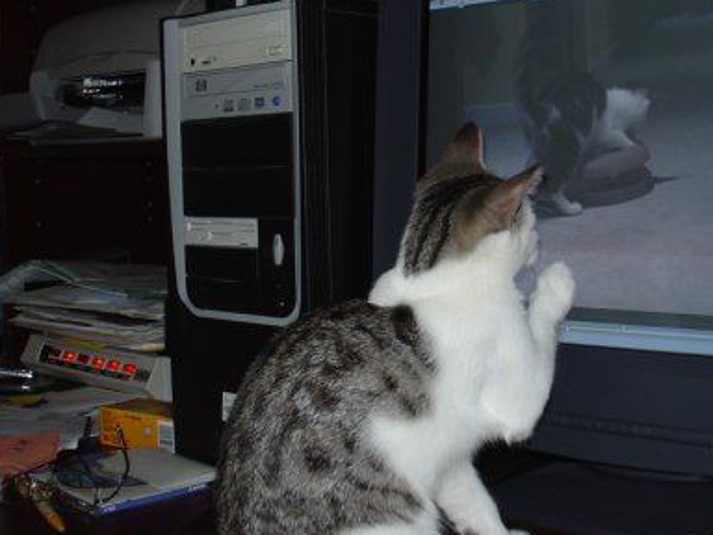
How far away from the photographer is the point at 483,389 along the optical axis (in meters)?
0.89

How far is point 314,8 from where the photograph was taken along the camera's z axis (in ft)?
3.52

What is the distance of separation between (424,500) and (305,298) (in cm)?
28

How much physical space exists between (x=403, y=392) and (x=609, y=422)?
213 mm

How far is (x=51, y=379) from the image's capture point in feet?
5.41

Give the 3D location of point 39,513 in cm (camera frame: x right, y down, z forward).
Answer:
(-33, 26, 108)

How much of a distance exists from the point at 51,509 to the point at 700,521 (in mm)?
660

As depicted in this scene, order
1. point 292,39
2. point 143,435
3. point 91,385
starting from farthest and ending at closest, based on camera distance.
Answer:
point 91,385
point 143,435
point 292,39

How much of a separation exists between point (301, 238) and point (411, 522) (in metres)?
0.34

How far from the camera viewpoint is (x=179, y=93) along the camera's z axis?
119 cm

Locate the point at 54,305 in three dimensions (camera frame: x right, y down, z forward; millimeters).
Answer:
(-467, 59, 1588)

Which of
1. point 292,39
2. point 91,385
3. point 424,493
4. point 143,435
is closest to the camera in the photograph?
point 424,493

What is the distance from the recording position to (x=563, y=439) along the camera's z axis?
964mm

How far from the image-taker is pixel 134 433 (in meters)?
1.31

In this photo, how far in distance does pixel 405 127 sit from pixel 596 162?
0.71 ft

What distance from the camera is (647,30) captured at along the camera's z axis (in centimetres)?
89

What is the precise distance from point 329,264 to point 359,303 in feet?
0.48

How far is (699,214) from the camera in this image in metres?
0.87

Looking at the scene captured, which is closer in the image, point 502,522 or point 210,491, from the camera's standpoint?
point 502,522

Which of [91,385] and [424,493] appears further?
[91,385]

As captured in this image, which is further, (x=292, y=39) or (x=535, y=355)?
(x=292, y=39)

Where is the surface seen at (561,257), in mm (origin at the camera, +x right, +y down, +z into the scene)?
(200, -10, 964)

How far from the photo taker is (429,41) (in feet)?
3.42
